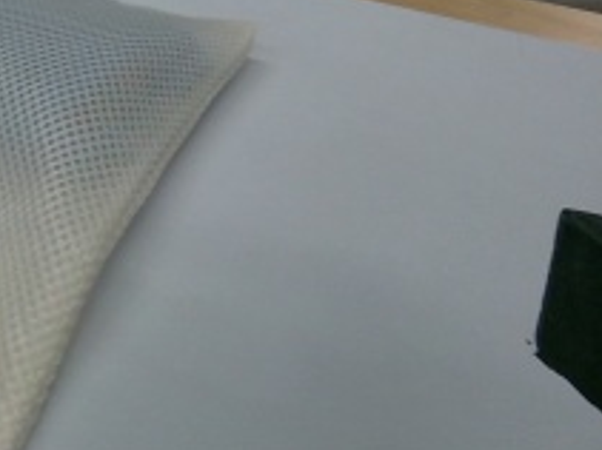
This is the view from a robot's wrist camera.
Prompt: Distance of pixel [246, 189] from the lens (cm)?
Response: 26.0 centimetres or so.

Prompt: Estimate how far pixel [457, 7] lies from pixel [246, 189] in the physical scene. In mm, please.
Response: Roughly 263 millimetres.

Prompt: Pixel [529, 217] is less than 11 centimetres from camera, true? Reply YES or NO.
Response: NO

